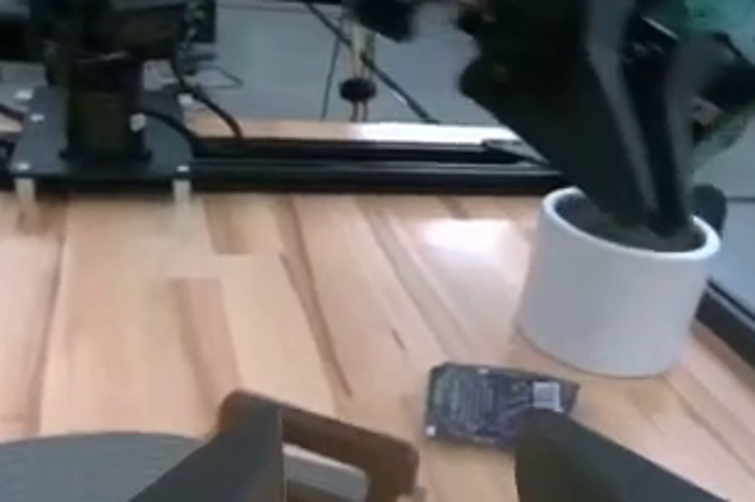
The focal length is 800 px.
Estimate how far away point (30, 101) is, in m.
0.656
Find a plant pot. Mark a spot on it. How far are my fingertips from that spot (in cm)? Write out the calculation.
Where the fingertips would meet: at (412, 441), depth ≈ 10.9 cm
Plant pot: at (611, 297), depth ≈ 41.1 cm
Ahead = object depth - fingertip depth = 41.1 - 10.9 = 30.2 cm
Right of the fingertips ≈ 13.3 cm
Down from the fingertips ≈ -2.3 cm
Total distance = √(ahead² + right² + down²) = √(30.2² + 13.3² + (-2.3)²) = 33.1 cm
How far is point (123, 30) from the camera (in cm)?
51.7
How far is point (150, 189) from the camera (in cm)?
57.4
